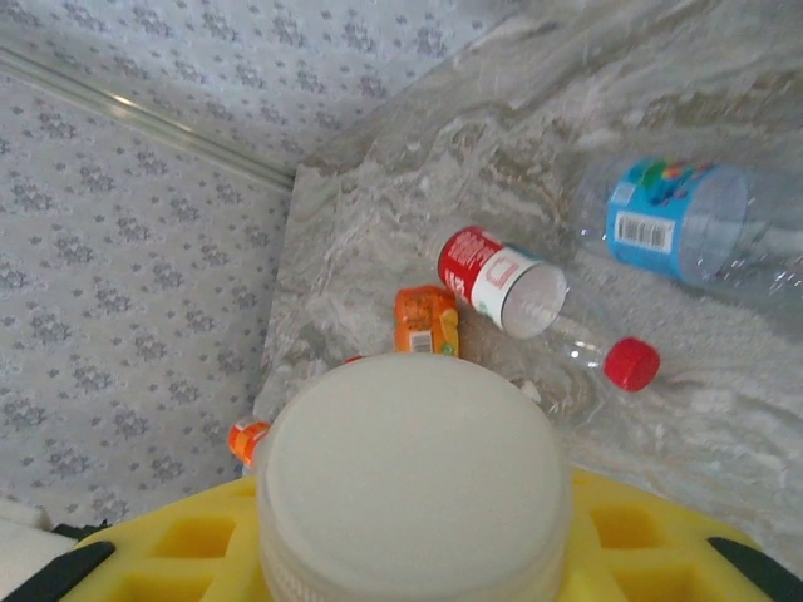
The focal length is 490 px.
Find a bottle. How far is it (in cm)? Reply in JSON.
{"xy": [715, 226], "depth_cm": 26.0}
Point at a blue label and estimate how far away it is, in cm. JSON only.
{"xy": [650, 200], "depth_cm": 28.3}
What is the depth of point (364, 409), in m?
0.066
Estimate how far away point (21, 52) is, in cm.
66.8
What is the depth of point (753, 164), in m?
0.311
